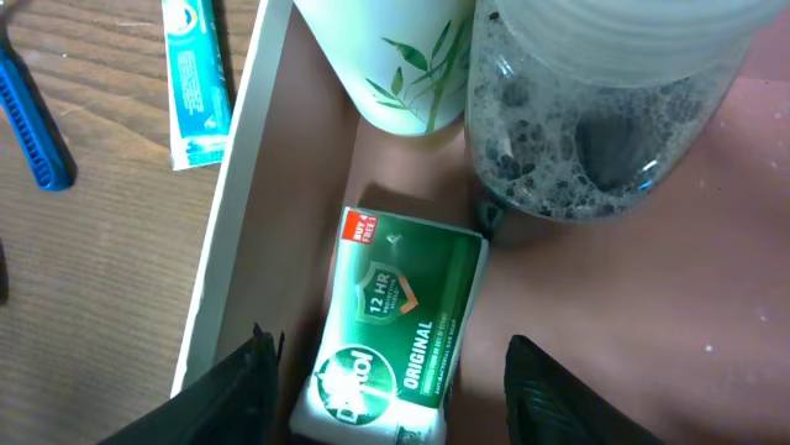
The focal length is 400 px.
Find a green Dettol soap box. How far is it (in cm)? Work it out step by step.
Pixel: (410, 261)
Opposite edges: (327, 320), (458, 351)
Size in pixels = √((458 - 327)² + (351 - 320)²) = 135 px
True size ≈ 4.7 cm
Depth = focal length · true size / size in pixels = 400 · 4.7 / 135 = 13.9 cm
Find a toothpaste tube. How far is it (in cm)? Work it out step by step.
Pixel: (199, 93)
Opposite edges: (169, 85), (225, 81)
Size in pixels = √((225 - 169)² + (85 - 81)²) = 56 px
True size ≈ 2.5 cm
Depth = focal length · true size / size in pixels = 400 · 2.5 / 56 = 17.9 cm
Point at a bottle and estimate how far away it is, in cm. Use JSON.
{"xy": [601, 74], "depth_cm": 6.1}
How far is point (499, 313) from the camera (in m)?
0.16
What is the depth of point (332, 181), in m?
0.16
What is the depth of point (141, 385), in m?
0.18
